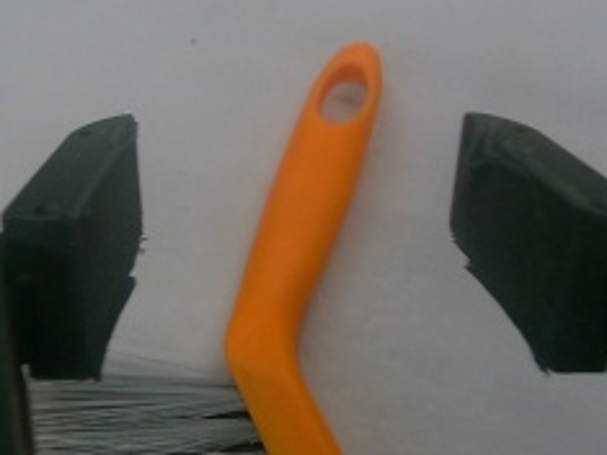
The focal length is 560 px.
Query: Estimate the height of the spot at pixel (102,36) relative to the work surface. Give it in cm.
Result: It's 0.0 cm up.
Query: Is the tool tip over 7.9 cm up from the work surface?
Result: No
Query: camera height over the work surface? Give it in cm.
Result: It's 16.5 cm up.
